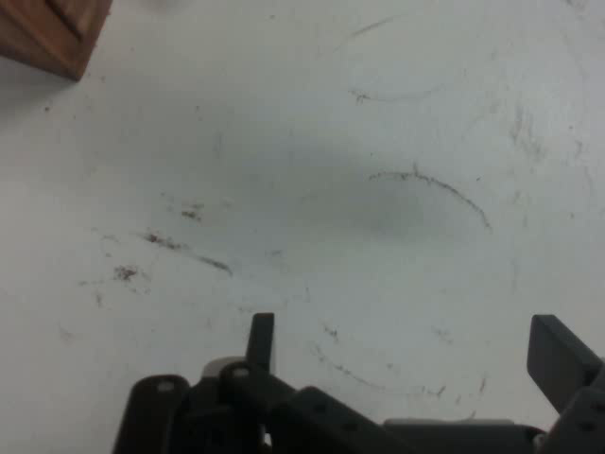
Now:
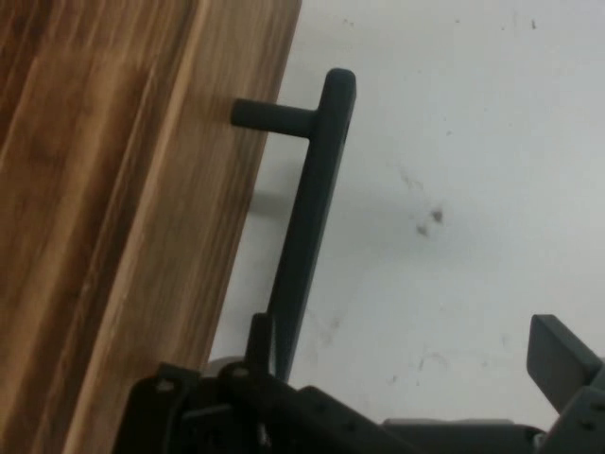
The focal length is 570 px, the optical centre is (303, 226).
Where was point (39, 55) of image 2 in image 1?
out of view
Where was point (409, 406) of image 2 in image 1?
out of view
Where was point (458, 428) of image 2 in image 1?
on the gripper
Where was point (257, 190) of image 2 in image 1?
out of view
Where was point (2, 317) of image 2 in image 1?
out of view
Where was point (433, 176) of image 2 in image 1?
out of view
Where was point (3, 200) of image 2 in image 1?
out of view
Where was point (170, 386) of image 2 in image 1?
on the gripper
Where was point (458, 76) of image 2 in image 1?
out of view
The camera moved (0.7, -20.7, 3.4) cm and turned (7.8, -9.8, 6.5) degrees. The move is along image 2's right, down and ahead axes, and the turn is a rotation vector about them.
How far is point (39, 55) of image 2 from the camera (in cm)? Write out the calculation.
Same point in image 1: out of view, so can't triangulate
Depth ≈ 21.2 cm
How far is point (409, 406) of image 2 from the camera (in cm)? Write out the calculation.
Same point in image 1: out of view, so can't triangulate
Depth ≈ 29.5 cm
